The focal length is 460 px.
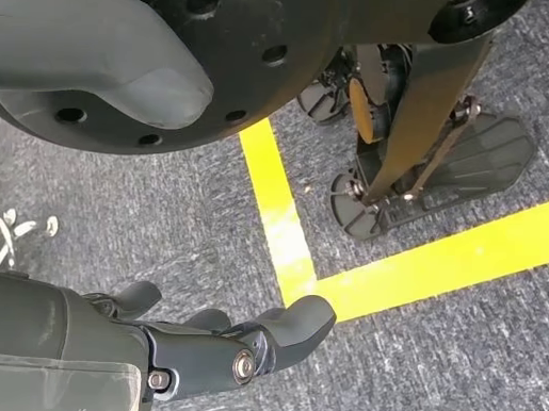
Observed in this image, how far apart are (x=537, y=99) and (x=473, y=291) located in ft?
0.878

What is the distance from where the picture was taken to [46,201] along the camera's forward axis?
121.7cm

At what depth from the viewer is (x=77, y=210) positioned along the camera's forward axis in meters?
1.136

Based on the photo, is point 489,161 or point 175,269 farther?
point 175,269

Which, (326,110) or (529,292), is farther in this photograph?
(326,110)

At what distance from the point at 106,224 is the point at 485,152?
0.809 metres

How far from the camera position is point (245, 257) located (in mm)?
847

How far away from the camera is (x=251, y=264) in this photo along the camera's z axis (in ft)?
2.753

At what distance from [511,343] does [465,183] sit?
0.695ft

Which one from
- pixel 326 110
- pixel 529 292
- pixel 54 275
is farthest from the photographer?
pixel 54 275

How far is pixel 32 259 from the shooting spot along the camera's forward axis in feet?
3.962

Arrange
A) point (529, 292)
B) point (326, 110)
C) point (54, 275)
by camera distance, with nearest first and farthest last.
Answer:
point (529, 292), point (326, 110), point (54, 275)

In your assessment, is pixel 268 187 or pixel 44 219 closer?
pixel 268 187

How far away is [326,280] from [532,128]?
356mm

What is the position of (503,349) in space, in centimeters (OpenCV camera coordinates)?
(28.4, 18.2, 62.7)

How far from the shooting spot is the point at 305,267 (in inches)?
30.90

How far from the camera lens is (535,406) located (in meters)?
0.601

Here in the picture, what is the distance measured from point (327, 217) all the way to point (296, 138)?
157 mm

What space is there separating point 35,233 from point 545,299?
1.173m

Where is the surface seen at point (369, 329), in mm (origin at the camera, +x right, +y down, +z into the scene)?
(138, 185, 715)

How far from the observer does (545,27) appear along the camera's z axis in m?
0.664

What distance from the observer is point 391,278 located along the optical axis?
711 mm

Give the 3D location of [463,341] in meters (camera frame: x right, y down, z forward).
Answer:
(0.246, 0.180, 0.651)
